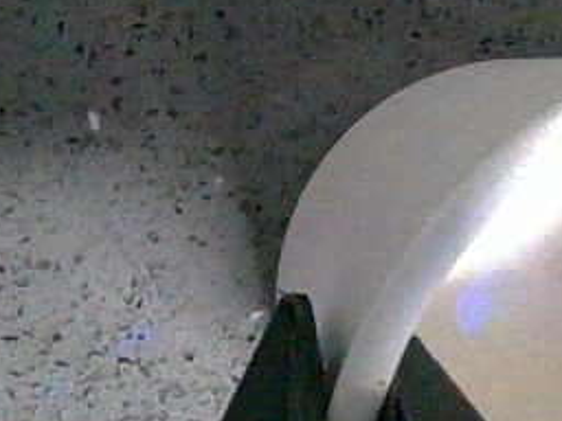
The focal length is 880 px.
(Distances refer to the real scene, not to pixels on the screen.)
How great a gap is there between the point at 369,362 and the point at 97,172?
9.4 cm

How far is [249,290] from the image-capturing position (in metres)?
0.169

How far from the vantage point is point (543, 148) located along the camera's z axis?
75 mm

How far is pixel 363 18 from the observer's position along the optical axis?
0.162 metres

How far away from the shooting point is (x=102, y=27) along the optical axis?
0.157m

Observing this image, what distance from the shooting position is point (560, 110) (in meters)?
0.075

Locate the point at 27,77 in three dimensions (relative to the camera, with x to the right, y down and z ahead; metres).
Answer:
(-0.046, -0.024, 0.157)

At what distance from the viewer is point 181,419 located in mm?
173

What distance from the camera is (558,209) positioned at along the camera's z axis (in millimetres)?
168

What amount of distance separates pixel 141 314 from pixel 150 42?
0.169ft

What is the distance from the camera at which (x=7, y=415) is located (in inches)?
6.65

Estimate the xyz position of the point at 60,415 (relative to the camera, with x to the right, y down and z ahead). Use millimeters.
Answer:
(-42, 39, 170)

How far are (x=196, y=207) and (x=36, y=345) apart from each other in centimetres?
4.0

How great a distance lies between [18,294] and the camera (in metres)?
0.165

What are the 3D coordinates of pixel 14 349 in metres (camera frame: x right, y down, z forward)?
(-0.051, 0.026, 0.167)

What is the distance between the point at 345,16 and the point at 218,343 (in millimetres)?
67
